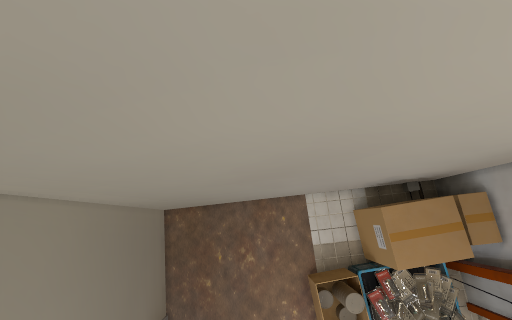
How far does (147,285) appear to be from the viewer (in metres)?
1.547

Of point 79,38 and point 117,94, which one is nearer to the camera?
point 79,38

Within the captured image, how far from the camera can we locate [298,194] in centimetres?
191.6

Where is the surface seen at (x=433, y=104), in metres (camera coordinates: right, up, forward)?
(0.301, 0.094, 0.416)

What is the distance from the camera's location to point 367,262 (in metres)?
1.835

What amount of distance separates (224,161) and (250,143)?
0.149 metres

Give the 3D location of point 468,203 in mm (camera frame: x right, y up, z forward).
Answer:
(1295, -265, 1496)

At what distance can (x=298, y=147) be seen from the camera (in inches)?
23.09

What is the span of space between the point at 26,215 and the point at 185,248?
1.211m

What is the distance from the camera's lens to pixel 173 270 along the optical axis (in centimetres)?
184.4

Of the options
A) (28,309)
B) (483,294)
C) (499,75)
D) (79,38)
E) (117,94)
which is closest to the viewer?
(79,38)

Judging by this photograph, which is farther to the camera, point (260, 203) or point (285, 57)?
point (260, 203)

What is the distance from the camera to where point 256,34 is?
21.4 cm

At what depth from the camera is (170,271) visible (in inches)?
72.54

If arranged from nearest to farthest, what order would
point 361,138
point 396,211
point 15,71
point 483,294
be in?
point 15,71 < point 361,138 < point 396,211 < point 483,294

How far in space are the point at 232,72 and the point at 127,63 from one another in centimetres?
10.2

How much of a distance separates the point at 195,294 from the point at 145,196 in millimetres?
1080

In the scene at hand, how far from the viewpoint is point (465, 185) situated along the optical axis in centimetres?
168.2

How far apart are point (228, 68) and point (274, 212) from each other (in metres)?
1.760

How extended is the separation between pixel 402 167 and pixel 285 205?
0.997 m

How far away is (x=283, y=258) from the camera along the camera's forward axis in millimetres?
1851

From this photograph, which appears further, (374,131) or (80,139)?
(374,131)

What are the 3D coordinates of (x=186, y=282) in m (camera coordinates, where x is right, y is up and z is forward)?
(-0.516, -0.910, 1.823)
